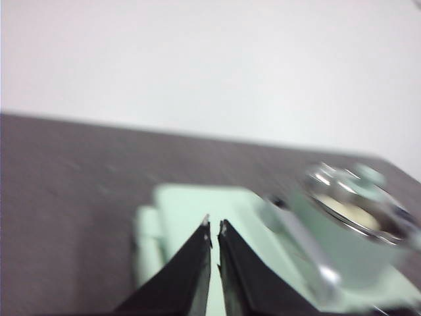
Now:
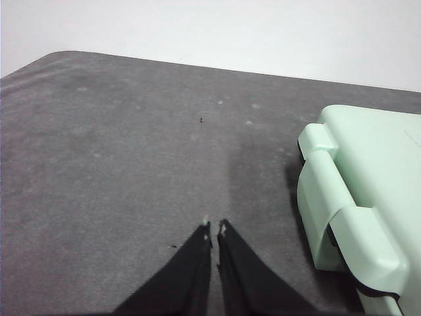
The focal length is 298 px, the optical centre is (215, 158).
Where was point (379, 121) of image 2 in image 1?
[197, 201]
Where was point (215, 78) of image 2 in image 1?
[73, 135]
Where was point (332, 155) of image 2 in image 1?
[157, 239]
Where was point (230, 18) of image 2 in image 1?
[86, 78]
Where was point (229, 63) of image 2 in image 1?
[89, 118]
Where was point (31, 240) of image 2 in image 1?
out of view
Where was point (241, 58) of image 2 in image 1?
[101, 114]
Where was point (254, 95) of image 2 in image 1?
[113, 155]
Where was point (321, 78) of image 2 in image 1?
[177, 130]
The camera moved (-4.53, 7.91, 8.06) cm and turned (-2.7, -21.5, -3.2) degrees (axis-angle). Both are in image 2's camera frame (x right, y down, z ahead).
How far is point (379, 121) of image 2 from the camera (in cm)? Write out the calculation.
Same point in image 1: (197, 201)
Lens distortion: small
Without the rotation = (197, 201) rotated by (2.7, 21.5, 3.2) degrees = (310, 190)
Parallax in x = 310 − 379 = -69 px
Pixels from centre = 310 − 215 = 95 px
Depth = (focal length × move right − pixels from centre × move ahead) / parallax = (298 × (-4.53) − 95 × 8.06) / (-69) = (-1349.94 − 765.7) / (-69) = -2115.64 / (-69) = 30.7 cm
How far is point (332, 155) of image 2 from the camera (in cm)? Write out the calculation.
Same point in image 1: (157, 239)
Lens distortion: small
Without the rotation = (157, 239) rotated by (2.7, 21.5, 3.2) degrees = (266, 223)
Parallax in y = 223 − 155 = 68 px
Pixels from centre = 223 − 158 = 65 px
Depth = (focal length × move down − pixels from centre × move ahead) / parallax = (298 × 7.91 − 65 × 8.06) / 68 = (2357.18 − 523.9) / 68 = 1833.28 / 68 = 27.0 cm
